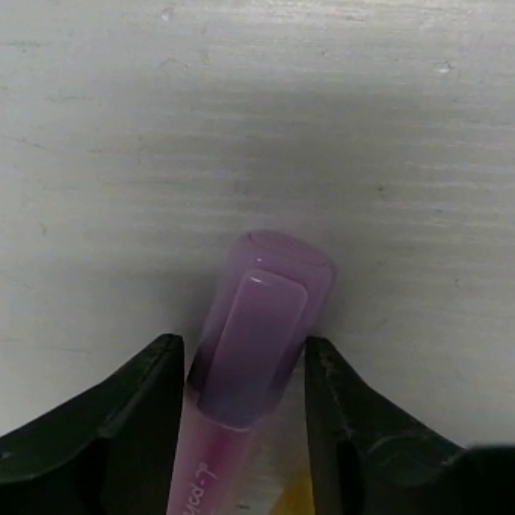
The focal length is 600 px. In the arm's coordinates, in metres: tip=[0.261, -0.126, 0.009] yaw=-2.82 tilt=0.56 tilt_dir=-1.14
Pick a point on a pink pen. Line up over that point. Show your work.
Pink pen: pixel (278, 278)
Spot straight below the gripper: (242, 350)
Offset right in the image ≈ 0.010 m
Offset up in the image ≈ 0.023 m
Image right, in the arm's axes = (cos(yaw), sin(yaw)) = (cos(-2.82), sin(-2.82)) = (-0.949, -0.316)
Image up, in the arm's axes = (-sin(yaw), cos(yaw)) = (0.316, -0.949)
Move = offset right × image right + offset up × image up = 0.010 × (-0.949, -0.316) + 0.023 × (0.316, -0.949) = (-0.002, -0.025) m
New position = tip + move = (0.261, -0.126) + (-0.002, -0.025) = (0.259, -0.151) m
Length of the move = √((-0.002)² + (-0.025)²) = 0.025 m
Lined up before the move (within 0.02 m)? 0.025 ≥ 0.02, so no
